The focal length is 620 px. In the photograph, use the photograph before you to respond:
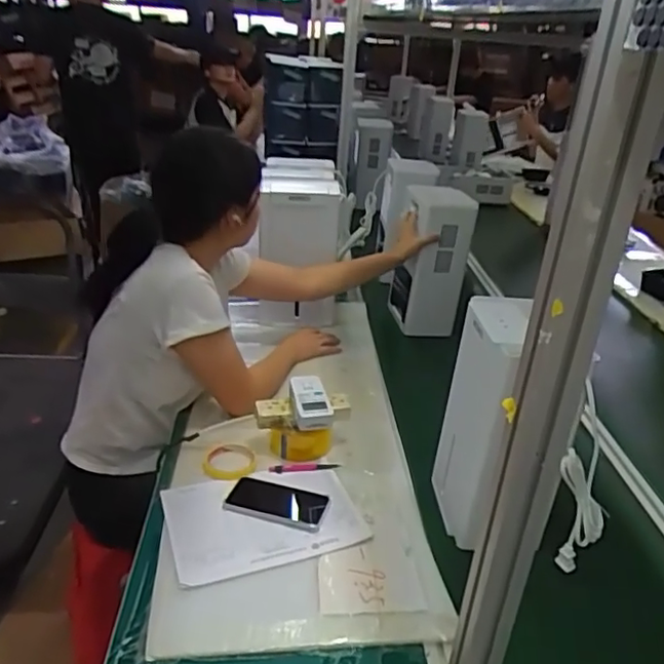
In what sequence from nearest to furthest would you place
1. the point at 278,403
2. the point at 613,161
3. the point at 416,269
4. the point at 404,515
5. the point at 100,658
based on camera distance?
1. the point at 613,161
2. the point at 404,515
3. the point at 278,403
4. the point at 100,658
5. the point at 416,269

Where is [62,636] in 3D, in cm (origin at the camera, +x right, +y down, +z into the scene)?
(-68.2, 77.0, 157.1)

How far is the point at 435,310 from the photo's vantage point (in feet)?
5.340

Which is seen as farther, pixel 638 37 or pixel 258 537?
pixel 258 537

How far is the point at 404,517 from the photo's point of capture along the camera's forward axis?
3.311 feet

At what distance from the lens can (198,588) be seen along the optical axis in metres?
0.856

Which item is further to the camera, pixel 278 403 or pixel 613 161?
pixel 278 403

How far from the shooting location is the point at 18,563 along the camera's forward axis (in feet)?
5.430

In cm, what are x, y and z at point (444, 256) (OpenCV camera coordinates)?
(28.2, -19.0, 153.9)

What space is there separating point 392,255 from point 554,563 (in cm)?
86.1

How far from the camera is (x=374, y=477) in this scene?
1.092m

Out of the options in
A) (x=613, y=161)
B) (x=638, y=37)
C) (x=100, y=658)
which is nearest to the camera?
(x=638, y=37)

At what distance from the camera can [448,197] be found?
62.82 inches

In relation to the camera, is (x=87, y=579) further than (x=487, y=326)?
Yes

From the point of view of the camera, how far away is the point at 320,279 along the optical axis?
4.829 ft

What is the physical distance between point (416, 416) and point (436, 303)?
35.3 cm

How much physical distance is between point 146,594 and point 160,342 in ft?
1.374

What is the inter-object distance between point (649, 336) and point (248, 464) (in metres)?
1.247

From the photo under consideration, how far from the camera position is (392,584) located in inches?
34.52

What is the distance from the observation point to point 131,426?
3.972 feet

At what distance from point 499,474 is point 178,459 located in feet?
2.356

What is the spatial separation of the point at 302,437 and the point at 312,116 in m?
1.802

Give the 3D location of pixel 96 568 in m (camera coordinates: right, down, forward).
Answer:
(-0.511, 0.513, 1.349)
